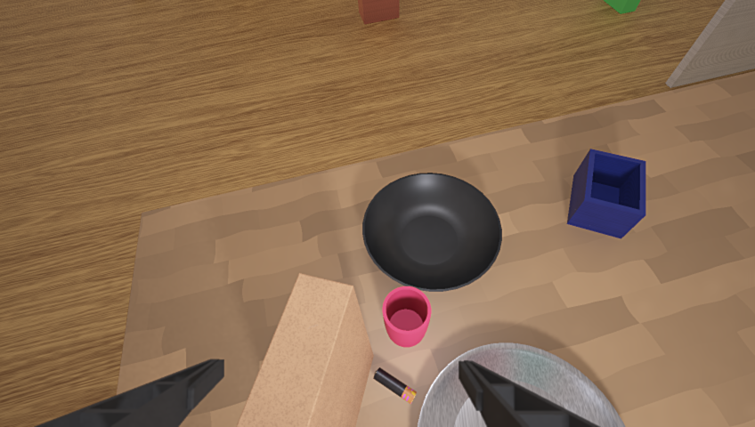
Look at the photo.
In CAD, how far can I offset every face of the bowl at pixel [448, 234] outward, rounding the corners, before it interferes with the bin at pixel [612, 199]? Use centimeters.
10.9

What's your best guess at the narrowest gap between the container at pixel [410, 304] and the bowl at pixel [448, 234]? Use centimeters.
0.9

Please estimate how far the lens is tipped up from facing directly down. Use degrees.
34

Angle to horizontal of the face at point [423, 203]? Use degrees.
31

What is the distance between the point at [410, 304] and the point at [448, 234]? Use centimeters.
12.6

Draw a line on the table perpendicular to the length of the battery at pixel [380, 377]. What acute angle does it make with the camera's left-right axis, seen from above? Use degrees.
53

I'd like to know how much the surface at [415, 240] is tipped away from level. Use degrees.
0

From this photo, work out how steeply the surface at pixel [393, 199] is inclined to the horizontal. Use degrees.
45

